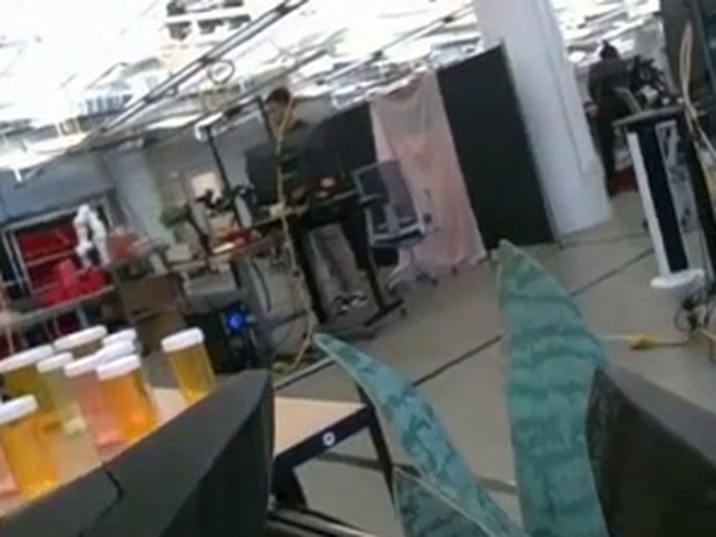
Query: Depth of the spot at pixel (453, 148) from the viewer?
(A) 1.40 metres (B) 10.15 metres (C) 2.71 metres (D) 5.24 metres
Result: (D)
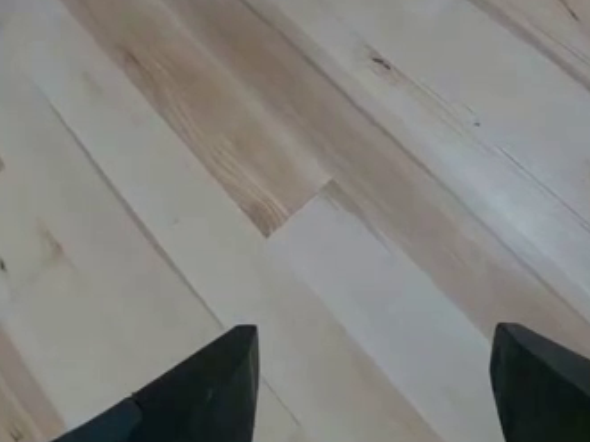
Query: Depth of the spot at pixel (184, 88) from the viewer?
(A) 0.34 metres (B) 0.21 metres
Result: (A)
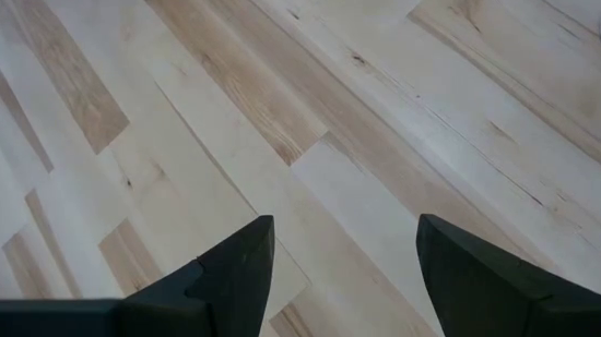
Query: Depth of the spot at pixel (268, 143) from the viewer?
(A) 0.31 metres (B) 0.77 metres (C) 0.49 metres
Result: (A)
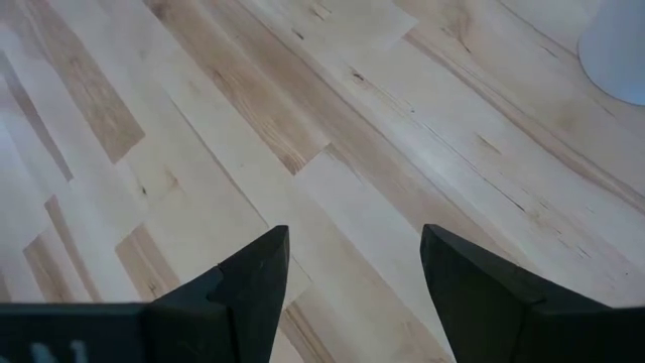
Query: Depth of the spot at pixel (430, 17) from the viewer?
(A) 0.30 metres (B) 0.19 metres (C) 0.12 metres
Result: (A)
